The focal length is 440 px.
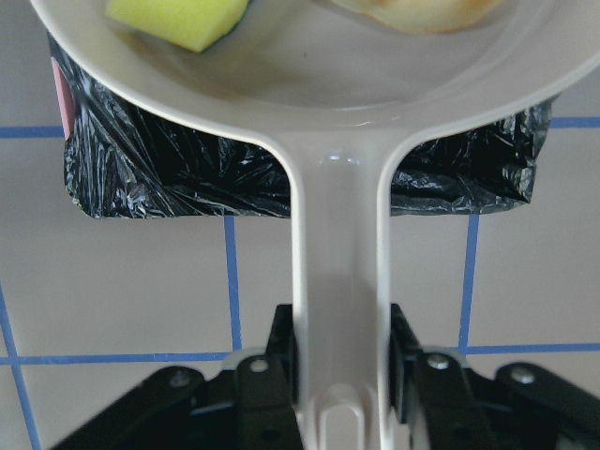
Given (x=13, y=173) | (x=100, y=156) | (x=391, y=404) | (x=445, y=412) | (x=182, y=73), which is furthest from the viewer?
(x=13, y=173)

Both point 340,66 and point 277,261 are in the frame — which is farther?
point 277,261

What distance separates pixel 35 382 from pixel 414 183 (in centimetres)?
44.4

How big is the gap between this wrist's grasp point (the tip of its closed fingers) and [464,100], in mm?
99

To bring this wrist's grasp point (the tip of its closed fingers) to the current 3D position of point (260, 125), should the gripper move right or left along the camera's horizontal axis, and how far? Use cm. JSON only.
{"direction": "left", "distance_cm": 2.8}

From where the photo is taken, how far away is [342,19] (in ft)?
0.622

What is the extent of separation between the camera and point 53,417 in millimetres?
477

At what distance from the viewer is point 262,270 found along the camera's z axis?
1.430ft

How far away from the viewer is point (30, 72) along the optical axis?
15.06 inches

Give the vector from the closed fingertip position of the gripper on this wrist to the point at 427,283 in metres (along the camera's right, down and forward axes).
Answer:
(0.109, 0.022, 0.285)

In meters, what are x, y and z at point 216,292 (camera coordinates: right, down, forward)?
(-0.092, 0.070, 0.442)

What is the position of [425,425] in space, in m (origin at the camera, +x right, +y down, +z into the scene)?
(0.023, 0.039, 0.084)

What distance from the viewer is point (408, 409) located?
11.5 cm

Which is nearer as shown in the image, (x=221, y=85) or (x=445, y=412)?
(x=445, y=412)

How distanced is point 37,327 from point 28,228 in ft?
0.350

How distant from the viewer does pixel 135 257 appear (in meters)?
0.430

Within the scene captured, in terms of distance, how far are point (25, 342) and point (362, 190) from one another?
1.515 ft

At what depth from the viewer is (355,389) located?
0.450 feet

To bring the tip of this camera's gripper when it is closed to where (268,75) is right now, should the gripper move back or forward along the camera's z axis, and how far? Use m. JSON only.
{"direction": "forward", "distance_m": 0.034}

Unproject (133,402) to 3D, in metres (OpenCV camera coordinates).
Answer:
(-0.039, 0.040, 0.097)

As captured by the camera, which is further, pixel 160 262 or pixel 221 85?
pixel 160 262

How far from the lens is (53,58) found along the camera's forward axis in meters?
0.286

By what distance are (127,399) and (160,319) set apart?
0.372m

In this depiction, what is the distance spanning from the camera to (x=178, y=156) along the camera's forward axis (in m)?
0.311

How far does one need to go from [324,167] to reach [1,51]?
383mm

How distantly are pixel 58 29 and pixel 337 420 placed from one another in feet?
0.521

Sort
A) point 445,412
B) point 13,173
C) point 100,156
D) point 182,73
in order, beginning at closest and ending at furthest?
point 445,412 → point 182,73 → point 100,156 → point 13,173
